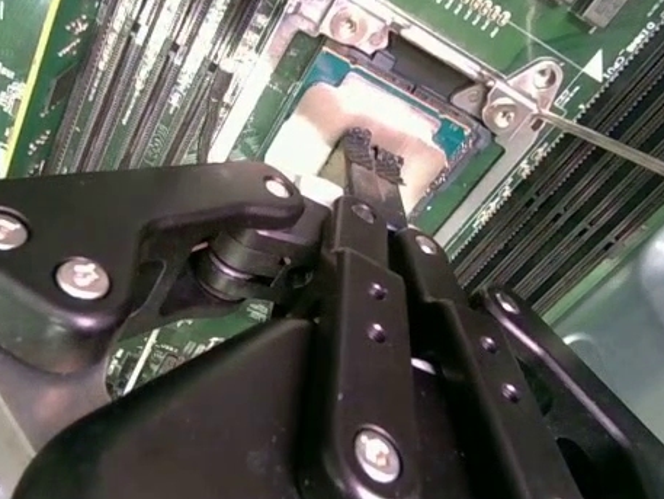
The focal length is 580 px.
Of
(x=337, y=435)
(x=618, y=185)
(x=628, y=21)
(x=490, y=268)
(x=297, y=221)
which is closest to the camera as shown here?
(x=337, y=435)

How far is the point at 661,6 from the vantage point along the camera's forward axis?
13.6cm

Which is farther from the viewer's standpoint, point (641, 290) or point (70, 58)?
point (641, 290)

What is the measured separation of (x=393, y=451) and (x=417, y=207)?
0.111 metres

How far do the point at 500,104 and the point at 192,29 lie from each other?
0.079 metres

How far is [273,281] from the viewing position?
114mm

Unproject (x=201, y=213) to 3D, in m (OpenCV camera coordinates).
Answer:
(-0.021, -0.006, 0.094)

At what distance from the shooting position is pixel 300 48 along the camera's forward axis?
0.464 feet

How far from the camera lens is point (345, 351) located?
7.6 cm

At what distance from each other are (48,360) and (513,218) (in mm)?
138

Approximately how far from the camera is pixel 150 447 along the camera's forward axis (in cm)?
5.8

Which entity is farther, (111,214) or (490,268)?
(490,268)

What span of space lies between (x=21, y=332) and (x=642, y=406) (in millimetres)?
157

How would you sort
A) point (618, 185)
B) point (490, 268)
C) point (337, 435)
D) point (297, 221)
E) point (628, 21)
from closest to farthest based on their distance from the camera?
point (337, 435) < point (297, 221) < point (628, 21) < point (618, 185) < point (490, 268)

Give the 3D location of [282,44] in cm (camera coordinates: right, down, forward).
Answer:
(-1.2, -5.1, 14.1)

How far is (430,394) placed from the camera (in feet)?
0.293

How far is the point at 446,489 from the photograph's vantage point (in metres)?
0.073

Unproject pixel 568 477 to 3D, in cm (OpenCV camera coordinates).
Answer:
(3.0, 2.9, 7.5)

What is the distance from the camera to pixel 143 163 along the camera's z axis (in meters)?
0.159

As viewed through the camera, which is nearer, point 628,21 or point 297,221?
point 297,221

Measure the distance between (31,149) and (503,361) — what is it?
0.381ft

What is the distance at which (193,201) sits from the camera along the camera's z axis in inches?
3.74
